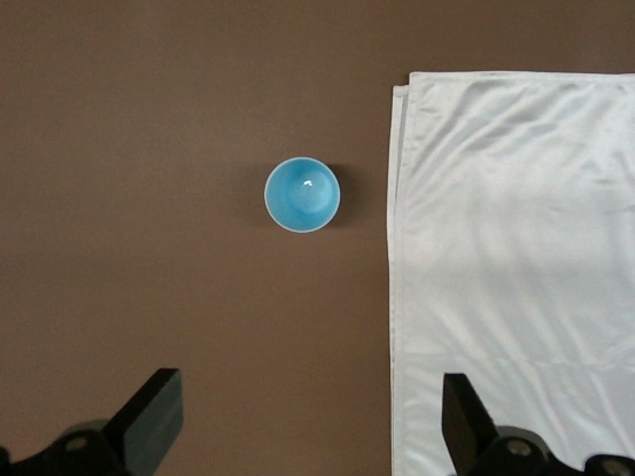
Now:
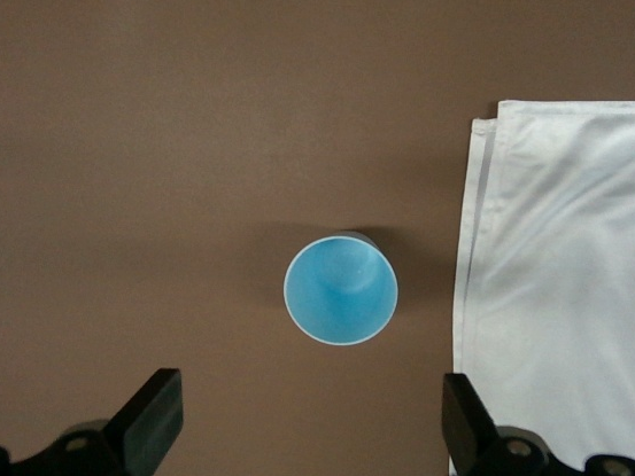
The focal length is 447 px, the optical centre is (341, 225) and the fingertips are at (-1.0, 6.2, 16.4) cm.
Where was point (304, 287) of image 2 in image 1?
[279, 199]
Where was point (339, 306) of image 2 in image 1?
[302, 216]
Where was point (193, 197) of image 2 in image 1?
[198, 147]
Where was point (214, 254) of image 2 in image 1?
[213, 186]
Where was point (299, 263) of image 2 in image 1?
[273, 177]
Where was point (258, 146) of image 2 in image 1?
[245, 109]
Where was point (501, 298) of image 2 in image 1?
[419, 212]
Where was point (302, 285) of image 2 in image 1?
[276, 196]
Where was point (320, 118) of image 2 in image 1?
[288, 88]
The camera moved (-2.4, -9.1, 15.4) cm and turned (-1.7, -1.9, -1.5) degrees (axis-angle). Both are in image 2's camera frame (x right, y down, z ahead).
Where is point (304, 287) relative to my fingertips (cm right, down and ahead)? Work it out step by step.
Same point in image 1: (279, 199)
Lens distortion: small
Without the rotation = (279, 199) rotated by (1.7, 1.9, 1.5) degrees = (295, 184)
Parallax in y = 184 - 287 = -103 px
Pixels from centre = 184 - 225 = -41 px
Depth = (focal length * move down - pixels from centre * move ahead) / parallax = (447 * (-9.1) - (-41) * 15.4) / (-103) = (-4067.7 - (-631.4)) / (-103) = -3436.3 / (-103) = 33.4 cm
Right of the camera = (x - centre x) * depth / focal length = (304 - 341) * 33.4 / 447 = -2.8 cm
Down from the camera = (y - centre y) * depth / focal length = (287 - 225) * 33.4 / 447 = 4.6 cm
From the fingertips = (right, down, depth) - fingertips = (-2.8, 4.6, 33.4) - (-1.0, 6.2, 16.4) = (-1.8, -1.6, 17.0) cm
Between the fingers? no
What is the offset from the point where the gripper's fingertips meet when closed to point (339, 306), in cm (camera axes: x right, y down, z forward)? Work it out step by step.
Same point in image 1: (302, 216)
Lens distortion: small
Without the rotation = (302, 216) rotated by (1.7, 1.9, 1.5) degrees = (317, 202)
Parallax in y = 202 - 306 = -104 px
Pixels from centre = 202 - 225 = -23 px
Depth = (focal length * move down - pixels from centre * move ahead) / parallax = (447 * (-9.1) - (-23) * 15.4) / (-104) = (-4067.7 - (-354.2)) / (-104) = -3713.5 / (-104) = 35.7 cm
Right of the camera = (x - centre x) * depth / focal length = (339 - 341) * 35.7 / 447 = -0.2 cm
Down from the camera = (y - centre y) * depth / focal length = (306 - 225) * 35.7 / 447 = 6.5 cm
From the fingertips = (right, down, depth) - fingertips = (-0.2, 6.5, 35.7) - (-1.0, 6.2, 16.4) = (0.8, 0.3, 19.3) cm
Between the fingers? no
